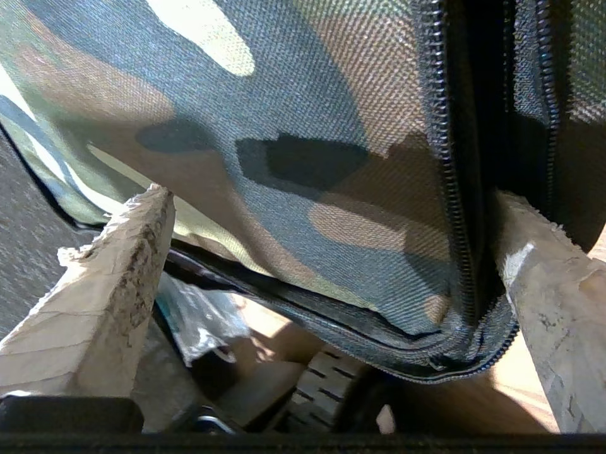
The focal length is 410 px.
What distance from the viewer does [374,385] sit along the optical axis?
0.410m

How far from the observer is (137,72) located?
0.440 feet

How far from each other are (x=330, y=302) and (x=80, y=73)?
5.33 inches

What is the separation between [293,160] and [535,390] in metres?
0.339

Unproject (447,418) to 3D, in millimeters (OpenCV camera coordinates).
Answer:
(159, 212, 452)

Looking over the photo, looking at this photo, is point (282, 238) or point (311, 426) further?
point (311, 426)

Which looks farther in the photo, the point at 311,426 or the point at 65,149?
the point at 311,426

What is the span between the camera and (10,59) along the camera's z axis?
0.592 ft

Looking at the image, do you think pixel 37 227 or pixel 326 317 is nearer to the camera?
pixel 326 317

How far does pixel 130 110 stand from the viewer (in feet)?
0.496

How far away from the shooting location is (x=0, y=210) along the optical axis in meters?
0.542

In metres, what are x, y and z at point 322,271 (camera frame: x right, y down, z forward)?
(0.008, 0.017, 0.159)

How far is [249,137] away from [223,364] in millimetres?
817

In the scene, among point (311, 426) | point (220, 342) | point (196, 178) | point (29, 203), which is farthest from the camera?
point (220, 342)

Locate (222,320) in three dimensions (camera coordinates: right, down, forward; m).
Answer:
(-0.139, 0.160, 0.698)

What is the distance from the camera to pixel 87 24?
0.135 meters

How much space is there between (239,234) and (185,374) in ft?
2.271

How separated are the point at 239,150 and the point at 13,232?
0.576m

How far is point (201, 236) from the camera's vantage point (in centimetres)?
20.6

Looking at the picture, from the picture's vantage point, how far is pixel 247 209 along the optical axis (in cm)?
15.5

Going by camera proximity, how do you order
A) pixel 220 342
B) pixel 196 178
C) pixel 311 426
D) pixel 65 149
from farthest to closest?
pixel 220 342 → pixel 311 426 → pixel 65 149 → pixel 196 178

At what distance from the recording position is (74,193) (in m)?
0.251

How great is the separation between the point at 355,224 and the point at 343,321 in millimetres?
62
